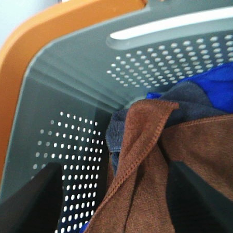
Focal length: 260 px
How far forward along the gripper's axis does the towel at pixel (203, 172) sit relative to the gripper's fingertips (mm)?
71
Relative to the gripper, how far over to the left or right is the towel at pixel (203, 172) (mm)?
right by 72
